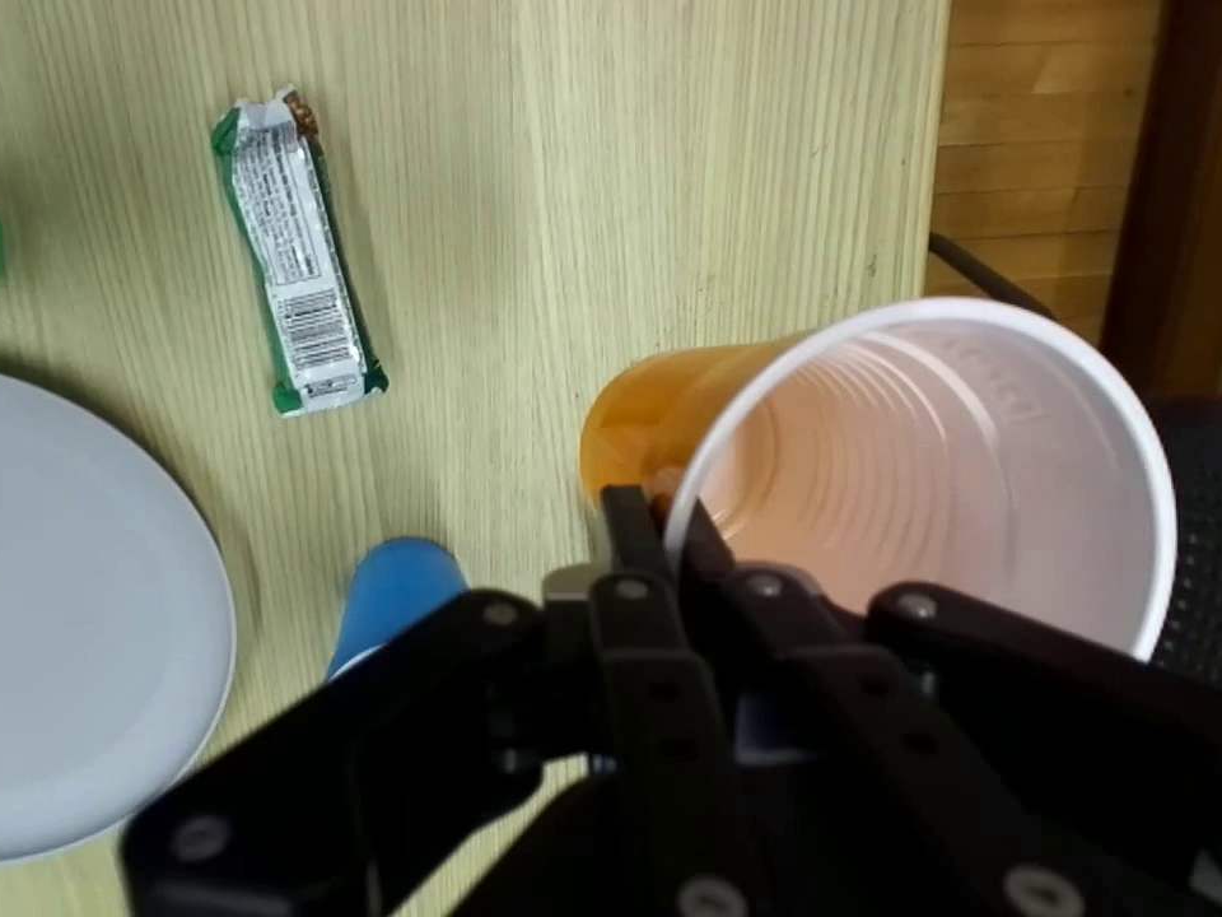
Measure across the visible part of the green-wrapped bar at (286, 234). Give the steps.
True size: about 13.3 cm
Edge pixels: (249, 100), (335, 408)
Size in the image = sqrt((335 - 249)^2 + (408 - 100)^2) = 320 px
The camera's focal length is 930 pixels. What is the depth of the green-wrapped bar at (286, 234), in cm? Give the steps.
Depth = focal length * true size / size in the image = 930 * 13.3 / 320 = 38.7 cm
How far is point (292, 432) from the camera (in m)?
0.44
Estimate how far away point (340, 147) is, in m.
0.40
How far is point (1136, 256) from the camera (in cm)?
121.5
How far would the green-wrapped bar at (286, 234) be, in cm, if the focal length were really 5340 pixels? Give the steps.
Depth = focal length * true size / size in the image = 5340 * 13.3 / 320 = 221.9 cm
